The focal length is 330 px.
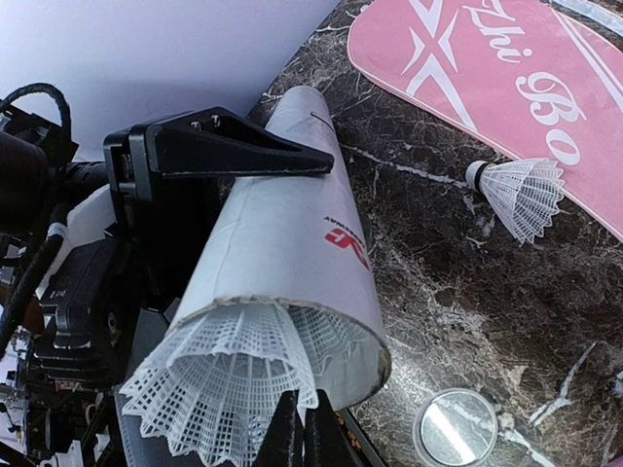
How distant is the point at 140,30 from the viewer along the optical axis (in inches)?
17.87

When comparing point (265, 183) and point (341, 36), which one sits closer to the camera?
point (265, 183)

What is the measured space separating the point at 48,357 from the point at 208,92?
59.0 centimetres

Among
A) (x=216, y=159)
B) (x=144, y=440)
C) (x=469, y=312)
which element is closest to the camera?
(x=216, y=159)

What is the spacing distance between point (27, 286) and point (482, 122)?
0.331 metres

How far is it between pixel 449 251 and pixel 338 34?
0.427 meters

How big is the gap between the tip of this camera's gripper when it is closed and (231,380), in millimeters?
28

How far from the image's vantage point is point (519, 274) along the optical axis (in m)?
0.211

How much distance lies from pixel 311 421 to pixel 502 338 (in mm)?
195

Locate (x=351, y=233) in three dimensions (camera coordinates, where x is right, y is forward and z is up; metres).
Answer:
(0.016, 0.110, 0.000)

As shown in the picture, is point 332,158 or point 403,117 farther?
point 403,117

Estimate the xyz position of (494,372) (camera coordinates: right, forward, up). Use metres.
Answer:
(0.138, 0.199, -0.099)

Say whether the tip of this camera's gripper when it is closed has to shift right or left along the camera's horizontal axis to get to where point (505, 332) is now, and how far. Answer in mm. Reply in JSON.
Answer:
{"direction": "right", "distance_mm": 146}

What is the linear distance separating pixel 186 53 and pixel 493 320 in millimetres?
602

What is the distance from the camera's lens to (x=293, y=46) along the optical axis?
0.592 m

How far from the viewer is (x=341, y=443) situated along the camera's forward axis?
0.212 ft

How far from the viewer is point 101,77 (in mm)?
466

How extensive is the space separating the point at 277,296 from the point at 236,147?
0.078 meters

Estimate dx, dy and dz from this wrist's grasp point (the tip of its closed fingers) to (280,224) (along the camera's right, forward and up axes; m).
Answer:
(-0.007, 0.009, 0.055)

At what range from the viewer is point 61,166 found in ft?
0.544

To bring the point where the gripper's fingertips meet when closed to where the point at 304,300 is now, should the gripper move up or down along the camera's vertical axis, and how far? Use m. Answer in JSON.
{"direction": "up", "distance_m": 0.037}

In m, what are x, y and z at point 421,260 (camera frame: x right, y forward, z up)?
(0.102, 0.273, -0.022)

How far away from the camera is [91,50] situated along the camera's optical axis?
0.429 meters

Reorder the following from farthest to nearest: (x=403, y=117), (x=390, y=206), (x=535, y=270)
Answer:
(x=403, y=117), (x=390, y=206), (x=535, y=270)

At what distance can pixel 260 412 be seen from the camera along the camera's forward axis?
103 millimetres

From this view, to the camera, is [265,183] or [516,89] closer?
[265,183]

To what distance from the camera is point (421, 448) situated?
210 millimetres
